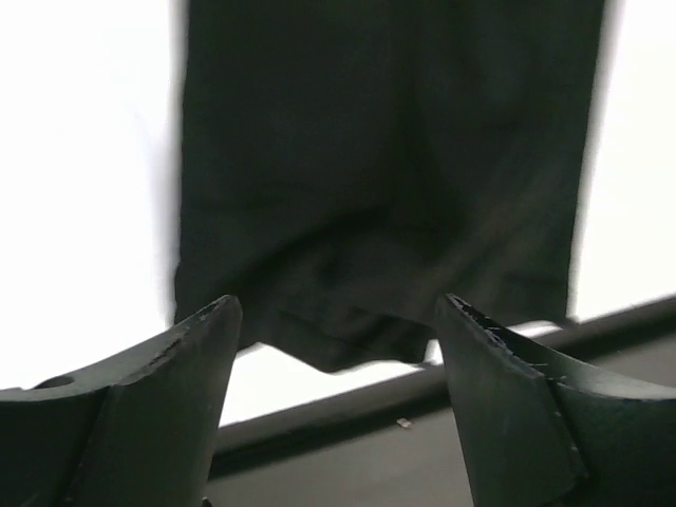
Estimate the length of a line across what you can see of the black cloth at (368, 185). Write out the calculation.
Real size ≈ 21.1 cm
Opposite edges: (181, 185), (578, 185)
Size in pixels = 578 - 181 = 397 px
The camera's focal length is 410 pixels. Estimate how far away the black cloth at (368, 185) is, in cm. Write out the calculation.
Depth = focal length · real size / size in pixels = 410 · 21.1 / 397 = 21.8 cm
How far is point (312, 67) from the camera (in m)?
0.19
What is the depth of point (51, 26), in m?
0.17
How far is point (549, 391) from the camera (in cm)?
6.8
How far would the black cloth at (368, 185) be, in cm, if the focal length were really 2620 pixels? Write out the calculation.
Depth = focal length · real size / size in pixels = 2620 · 21.1 / 397 = 139.2 cm
